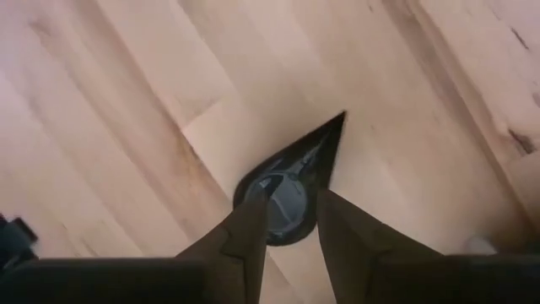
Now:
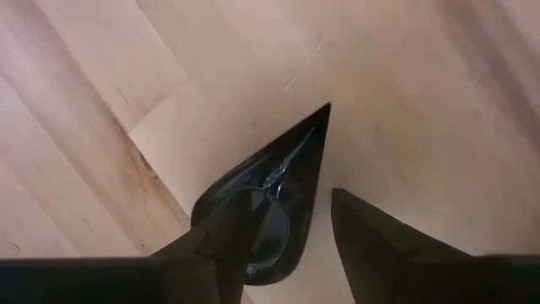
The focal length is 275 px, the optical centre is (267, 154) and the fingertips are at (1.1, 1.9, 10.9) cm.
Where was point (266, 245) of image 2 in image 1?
[293, 212]
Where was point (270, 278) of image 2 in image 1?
[290, 239]
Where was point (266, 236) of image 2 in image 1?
[294, 205]
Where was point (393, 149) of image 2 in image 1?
[383, 142]
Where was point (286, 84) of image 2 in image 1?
[308, 94]
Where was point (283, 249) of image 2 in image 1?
[302, 215]
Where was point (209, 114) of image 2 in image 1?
[251, 116]
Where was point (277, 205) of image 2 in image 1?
[301, 185]
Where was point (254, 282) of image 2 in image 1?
[277, 243]
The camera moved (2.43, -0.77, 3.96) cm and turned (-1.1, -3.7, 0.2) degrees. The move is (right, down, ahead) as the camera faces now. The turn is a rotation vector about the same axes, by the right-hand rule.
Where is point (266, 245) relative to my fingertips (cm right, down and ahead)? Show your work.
Match in image 1: (293, 212)
Lens distortion: small
With the camera's turn undone = (293, 212) rotated by (1.1, 3.7, -0.2) degrees = (311, 207)
Parallax in x = 311 − 266 = 45 px
Pixels from centre = 311 − 267 = 44 px
Depth = (focal length × move right − pixels from centre × move ahead) ÷ parallax = (275 × 2.43 − 44 × 3.96) ÷ 45 = (668.25 − 174.24) ÷ 45 = 494.01 ÷ 45 = 11.0 cm
Right of the camera = (x − centre x) × depth ÷ focal length = (266 − 267) × 11.0 ÷ 275 = 0.0 cm
Down from the camera = (y − centre y) × depth ÷ focal length = (245 − 154) × 11.0 ÷ 275 = 3.6 cm
From the fingertips = (right, down, depth) − fingertips = (0.0, 3.6, 11.0) − (1.1, 1.9, 10.9) = (-1.1, 1.7, 0.1) cm
Between the fingers? maybe
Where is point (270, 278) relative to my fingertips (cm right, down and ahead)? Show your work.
Match in image 1: (290, 239)
Lens distortion: small
With the camera's turn undone = (290, 239) rotated by (1.1, 3.7, -0.2) degrees = (308, 234)
Parallax in y = 234 − 278 = -44 px
Pixels from centre = 234 − 154 = 80 px
Depth = (focal length × move down − pixels from centre × move ahead) ÷ parallax = (275 × (-0.77) − 80 × 3.96) ÷ (-44) = (-211.75 − 316.8) ÷ (-44) = -528.55 ÷ (-44) = 12.0 cm
Right of the camera = (x − centre x) × depth ÷ focal length = (270 − 267) × 12.0 ÷ 275 = 0.1 cm
Down from the camera = (y − centre y) × depth ÷ focal length = (278 − 154) × 12.0 ÷ 275 = 5.4 cm
From the fingertips = (right, down, depth) − fingertips = (0.1, 5.4, 12.0) − (1.1, 1.9, 10.9) = (-1.0, 3.5, 1.1) cm
Between the fingers? no
